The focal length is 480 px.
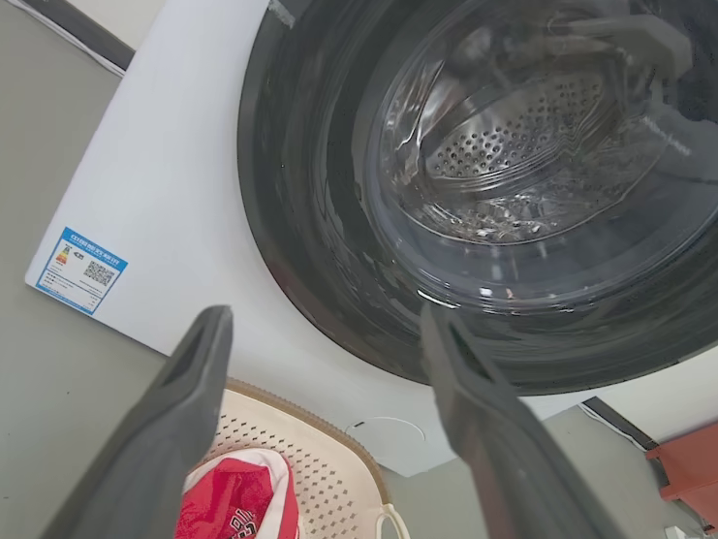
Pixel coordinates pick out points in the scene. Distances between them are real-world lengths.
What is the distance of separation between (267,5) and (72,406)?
442 mm

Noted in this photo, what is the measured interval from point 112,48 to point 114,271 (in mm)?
650

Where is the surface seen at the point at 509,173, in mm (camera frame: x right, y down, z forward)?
(139, -90, 453)

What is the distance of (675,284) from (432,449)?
1.252 feet

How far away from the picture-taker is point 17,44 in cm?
76.4

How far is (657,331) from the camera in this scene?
1.644ft

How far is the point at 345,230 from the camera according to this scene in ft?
1.437

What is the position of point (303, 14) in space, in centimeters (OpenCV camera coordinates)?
(-3.8, -17.2, 32.2)

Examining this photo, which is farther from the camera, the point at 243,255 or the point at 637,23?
the point at 243,255

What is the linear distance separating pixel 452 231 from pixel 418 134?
106mm

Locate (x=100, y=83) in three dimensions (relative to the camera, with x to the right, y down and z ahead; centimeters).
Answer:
(-47.3, -34.1, 84.7)

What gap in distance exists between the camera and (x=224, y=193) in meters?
0.437

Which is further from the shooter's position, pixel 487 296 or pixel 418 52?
pixel 487 296

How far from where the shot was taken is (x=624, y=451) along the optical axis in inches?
56.80

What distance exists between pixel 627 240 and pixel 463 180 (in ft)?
0.591

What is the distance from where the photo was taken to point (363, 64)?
0.359 m

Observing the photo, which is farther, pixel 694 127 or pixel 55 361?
pixel 55 361

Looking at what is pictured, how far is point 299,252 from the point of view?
17.12 inches

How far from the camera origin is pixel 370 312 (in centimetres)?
47.2

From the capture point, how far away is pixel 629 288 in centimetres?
50.0

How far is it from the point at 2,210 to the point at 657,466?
1.840 m
